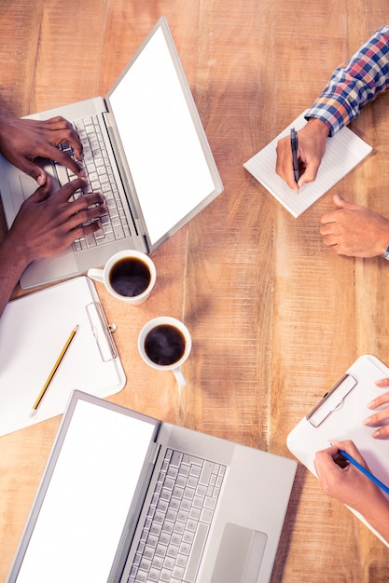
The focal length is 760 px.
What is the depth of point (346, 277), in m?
1.52
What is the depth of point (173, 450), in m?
1.42
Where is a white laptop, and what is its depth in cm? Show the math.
Position in the image: (152, 503)
Edge pixels: (34, 503), (286, 506)
Apparent span = √((286 − 34)² + (506 − 503)²) = 252 px
Real span ≈ 45.4 cm
Depth = focal length × real span ÷ apparent span = 760 × 45.4 ÷ 252 = 136.9 cm
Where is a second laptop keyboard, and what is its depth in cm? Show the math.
Position in the image: (177, 520)
Edge pixels: (154, 582), (199, 458)
Apparent span = √((199 − 154)² + (582 − 458)²) = 132 px
Real span ≈ 24.1 cm
Depth = focal length × real span ÷ apparent span = 760 × 24.1 ÷ 132 = 138.8 cm
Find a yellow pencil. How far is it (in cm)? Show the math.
Position in the image: (53, 372)
Edge pixels: (30, 416), (76, 326)
Apparent span = √((76 − 30)² + (416 − 326)²) = 101 px
Real span ≈ 19.4 cm
Depth = focal length × real span ÷ apparent span = 760 × 19.4 ÷ 101 = 146.0 cm
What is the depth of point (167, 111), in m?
1.38
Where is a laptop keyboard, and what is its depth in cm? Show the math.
Position in the image: (98, 184)
Edge pixels: (86, 117), (109, 242)
Apparent span = √((109 − 86)² + (242 − 117)²) = 127 px
Real span ≈ 25.8 cm
Depth = focal length × real span ÷ apparent span = 760 × 25.8 ÷ 127 = 154.4 cm
